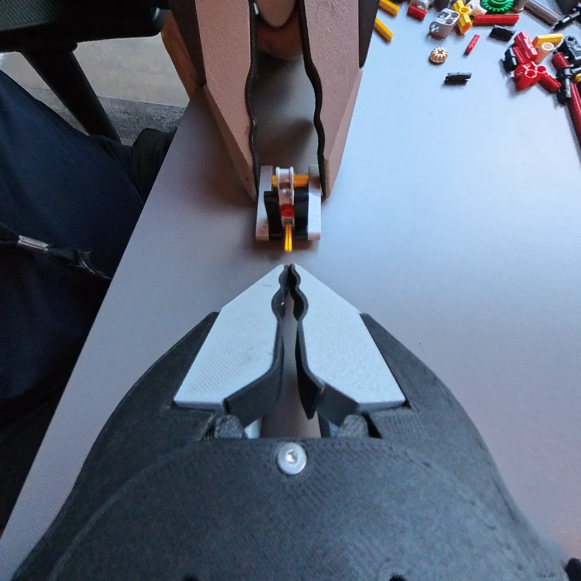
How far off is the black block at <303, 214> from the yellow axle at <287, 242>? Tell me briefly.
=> approx 1.9 centimetres
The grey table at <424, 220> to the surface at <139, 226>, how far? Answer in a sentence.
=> That's roughly 19.2 centimetres.
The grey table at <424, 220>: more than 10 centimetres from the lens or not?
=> Yes
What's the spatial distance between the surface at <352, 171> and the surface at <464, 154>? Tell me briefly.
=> About 7.6 centimetres, straight-line.
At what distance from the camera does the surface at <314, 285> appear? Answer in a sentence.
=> It's 11.3 centimetres away.
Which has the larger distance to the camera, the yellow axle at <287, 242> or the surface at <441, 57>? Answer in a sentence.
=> The surface at <441, 57> is farther.
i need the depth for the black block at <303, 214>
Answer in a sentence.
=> Its depth is about 14.2 centimetres.
